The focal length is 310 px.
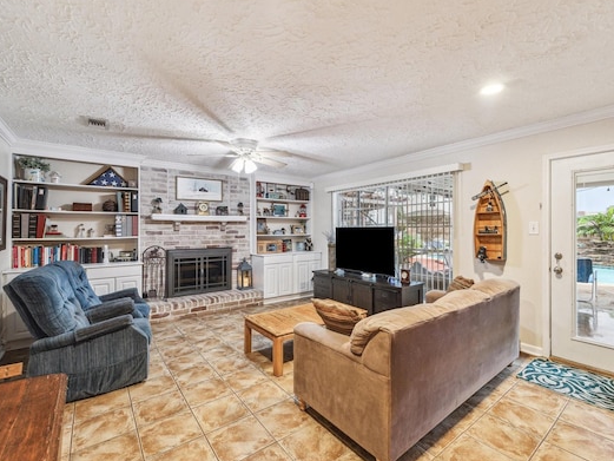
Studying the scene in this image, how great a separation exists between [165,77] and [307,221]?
14.8ft

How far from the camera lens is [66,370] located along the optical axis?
2371 millimetres

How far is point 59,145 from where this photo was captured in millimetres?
3884

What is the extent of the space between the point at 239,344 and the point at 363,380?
216 cm

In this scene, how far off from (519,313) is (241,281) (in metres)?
4.13

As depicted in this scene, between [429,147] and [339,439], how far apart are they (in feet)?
11.2

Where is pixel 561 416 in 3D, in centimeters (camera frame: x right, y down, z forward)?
(179, 130, 213)

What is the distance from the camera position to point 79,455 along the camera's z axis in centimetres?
183

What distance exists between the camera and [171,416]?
2.20 metres

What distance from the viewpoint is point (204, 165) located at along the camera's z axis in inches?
199

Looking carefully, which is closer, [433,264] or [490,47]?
[490,47]

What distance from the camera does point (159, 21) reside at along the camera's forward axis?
1583mm

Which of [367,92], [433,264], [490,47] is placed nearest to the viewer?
[490,47]

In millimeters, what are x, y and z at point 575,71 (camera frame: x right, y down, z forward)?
(1837, -1088, 2044)

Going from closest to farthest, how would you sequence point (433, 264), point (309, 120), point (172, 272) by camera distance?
point (309, 120) < point (433, 264) < point (172, 272)

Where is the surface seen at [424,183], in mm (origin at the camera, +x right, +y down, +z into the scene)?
(1611, -646, 4134)

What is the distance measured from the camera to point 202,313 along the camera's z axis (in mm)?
4687

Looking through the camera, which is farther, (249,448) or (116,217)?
(116,217)

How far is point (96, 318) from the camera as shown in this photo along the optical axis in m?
3.05

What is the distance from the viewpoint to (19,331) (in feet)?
11.6

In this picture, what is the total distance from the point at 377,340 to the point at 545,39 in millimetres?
1932

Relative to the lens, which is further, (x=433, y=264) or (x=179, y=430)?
(x=433, y=264)

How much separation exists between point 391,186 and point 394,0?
3.33m
